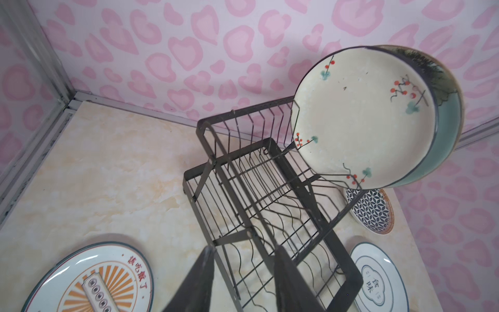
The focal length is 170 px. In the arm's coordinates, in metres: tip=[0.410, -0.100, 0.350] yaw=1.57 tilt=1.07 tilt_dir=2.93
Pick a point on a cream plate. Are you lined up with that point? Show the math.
Cream plate: at (364, 116)
Spot straight below the gripper: (186, 268)
Error right in the image ≈ 0.194 m
Error up in the image ≈ 0.172 m
Image right, in the arm's axes = (cos(yaw), sin(yaw)) = (cos(1.57), sin(1.57)) = (0.001, 1.000)
Image up, in the arm's axes = (-sin(yaw), cos(yaw)) = (-1.000, 0.001)
Move = error right · image right + error up · image up = 0.194 · (0.001, 1.000) + 0.172 · (-1.000, 0.001) = (-0.172, 0.194) m
New position = tip + move = (0.410, -0.100) + (-0.172, 0.194) = (0.238, 0.094) m
Distance to move = √((-0.172)² + 0.194²) = 0.259 m
Lined up (within 0.02 m)? 0.259 ≥ 0.02, so no
